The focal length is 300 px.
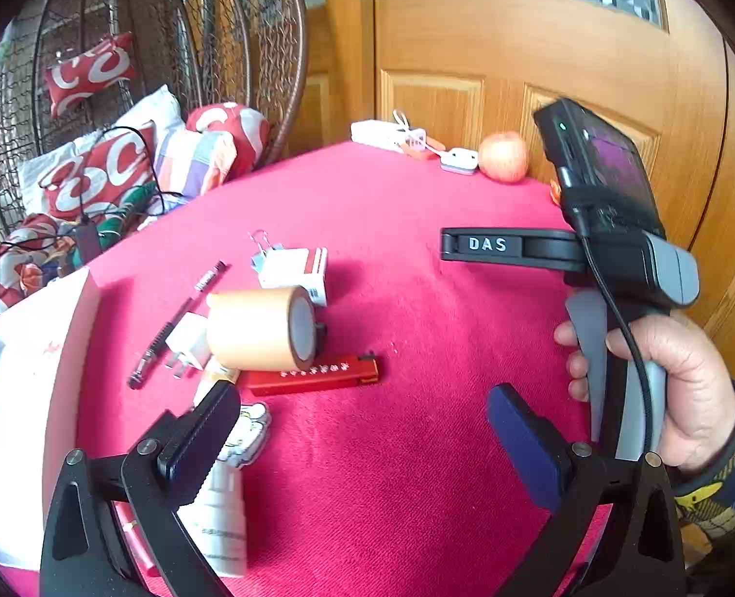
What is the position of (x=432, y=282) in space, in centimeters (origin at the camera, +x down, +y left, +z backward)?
(-1.3, -5.4, -24.4)

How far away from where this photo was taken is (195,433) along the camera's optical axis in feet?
0.234

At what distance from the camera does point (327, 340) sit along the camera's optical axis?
0.202m

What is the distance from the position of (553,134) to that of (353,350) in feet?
0.589

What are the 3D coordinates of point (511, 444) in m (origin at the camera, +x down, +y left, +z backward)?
(0.049, -0.049, -0.083)

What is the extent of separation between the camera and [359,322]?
21.4 centimetres

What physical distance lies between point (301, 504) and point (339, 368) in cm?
8.2

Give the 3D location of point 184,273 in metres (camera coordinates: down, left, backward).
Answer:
(-0.026, 0.186, -0.262)

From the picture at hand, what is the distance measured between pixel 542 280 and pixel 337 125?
60.3 centimetres

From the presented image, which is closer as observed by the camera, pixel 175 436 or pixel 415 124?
pixel 175 436

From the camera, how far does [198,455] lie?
69 mm

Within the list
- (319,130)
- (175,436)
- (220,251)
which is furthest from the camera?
(319,130)

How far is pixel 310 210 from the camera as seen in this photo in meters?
0.342

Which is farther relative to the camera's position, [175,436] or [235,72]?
[235,72]

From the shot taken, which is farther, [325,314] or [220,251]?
[220,251]

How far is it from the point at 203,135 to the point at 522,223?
0.530 metres

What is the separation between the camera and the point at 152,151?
1.922 feet

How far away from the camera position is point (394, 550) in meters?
0.106

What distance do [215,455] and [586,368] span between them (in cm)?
18.2

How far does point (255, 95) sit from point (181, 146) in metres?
0.243

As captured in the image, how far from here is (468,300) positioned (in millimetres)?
228

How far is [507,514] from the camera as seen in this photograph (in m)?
0.114

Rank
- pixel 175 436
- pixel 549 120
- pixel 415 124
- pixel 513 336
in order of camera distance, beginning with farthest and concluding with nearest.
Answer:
pixel 415 124
pixel 513 336
pixel 549 120
pixel 175 436
